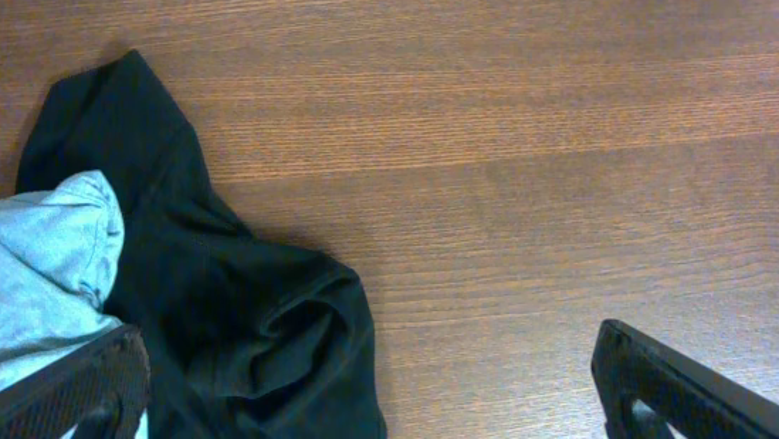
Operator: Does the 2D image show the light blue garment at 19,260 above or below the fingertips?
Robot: above
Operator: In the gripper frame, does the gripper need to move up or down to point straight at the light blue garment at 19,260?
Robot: down
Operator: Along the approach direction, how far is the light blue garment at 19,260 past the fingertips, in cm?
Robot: 12.8 cm
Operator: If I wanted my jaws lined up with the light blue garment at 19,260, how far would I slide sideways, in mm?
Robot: left 188 mm
